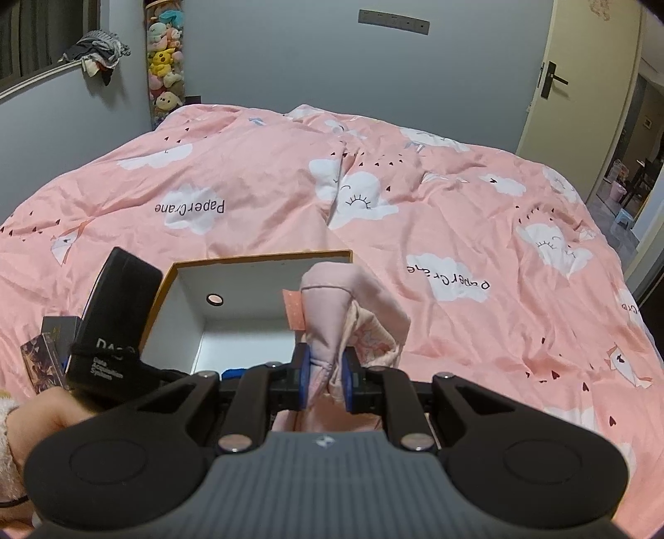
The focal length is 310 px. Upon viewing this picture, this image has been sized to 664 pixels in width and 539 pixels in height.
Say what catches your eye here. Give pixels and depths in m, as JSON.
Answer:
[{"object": "pink duvet", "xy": [477, 232], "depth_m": 0.613}]

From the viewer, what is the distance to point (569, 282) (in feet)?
1.660

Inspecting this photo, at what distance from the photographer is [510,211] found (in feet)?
2.243

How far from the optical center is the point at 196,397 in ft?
0.234

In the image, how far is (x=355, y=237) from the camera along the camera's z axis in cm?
55.5

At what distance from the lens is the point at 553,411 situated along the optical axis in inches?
9.67

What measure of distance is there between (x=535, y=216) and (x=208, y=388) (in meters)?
0.830

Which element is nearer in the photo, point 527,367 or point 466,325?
point 527,367

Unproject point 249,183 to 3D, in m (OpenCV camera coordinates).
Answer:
(-0.150, -0.186, 0.564)

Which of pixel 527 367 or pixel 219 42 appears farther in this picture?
pixel 219 42

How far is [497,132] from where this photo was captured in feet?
5.451

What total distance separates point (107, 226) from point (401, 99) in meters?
1.823

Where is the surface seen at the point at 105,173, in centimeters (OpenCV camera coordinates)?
(-53.5, -25.6, 57.8)

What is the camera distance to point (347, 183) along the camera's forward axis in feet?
2.117

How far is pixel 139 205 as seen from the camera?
59.0cm

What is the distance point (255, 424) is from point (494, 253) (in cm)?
62.6

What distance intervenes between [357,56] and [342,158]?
1.423 m

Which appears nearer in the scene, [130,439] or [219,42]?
[130,439]
